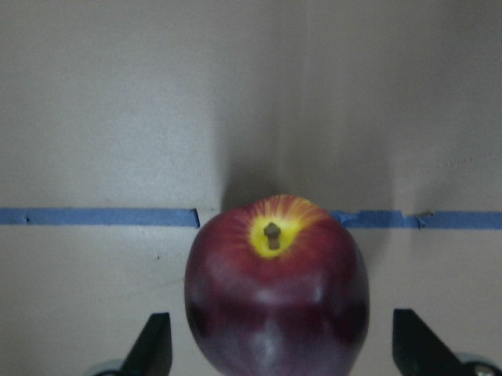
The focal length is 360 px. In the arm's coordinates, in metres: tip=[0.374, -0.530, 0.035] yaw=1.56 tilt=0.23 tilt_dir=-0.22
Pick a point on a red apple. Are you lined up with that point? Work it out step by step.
Red apple: at (278, 305)
Where the gripper would land: (278, 277)
Gap right in the image ≈ -0.001 m
Gap up in the image ≈ 0.030 m (measured parallel to the ground, though from here the point appears below the landing spot)
Image right, in the arm's axes = (cos(yaw), sin(yaw)) = (cos(1.56), sin(1.56)) = (0.011, 1.000)
Image up, in the arm's axes = (-sin(yaw), cos(yaw)) = (-1.000, 0.011)
Move = gap right × image right + gap up × image up = -0.001 × (0.011, 1.000) + 0.030 × (-1.000, 0.011) = (-0.030, -0.001) m
Goal = tip + move = (0.374, -0.530) + (-0.030, -0.001) = (0.344, -0.531) m
Distance to move = √((-0.030)² + (-0.001)²) = 0.030 m
Lined up (within 0.02 m)? 0.030 ≥ 0.02, so no
